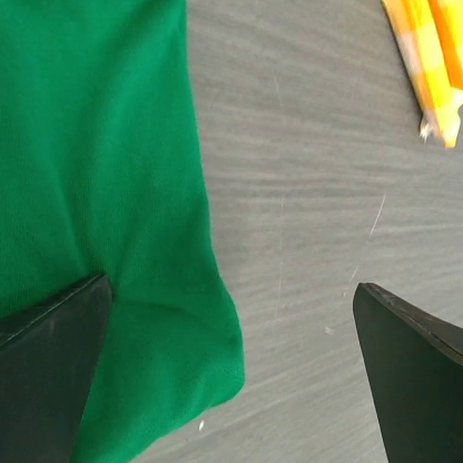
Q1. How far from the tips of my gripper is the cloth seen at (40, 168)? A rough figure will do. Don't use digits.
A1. seven centimetres

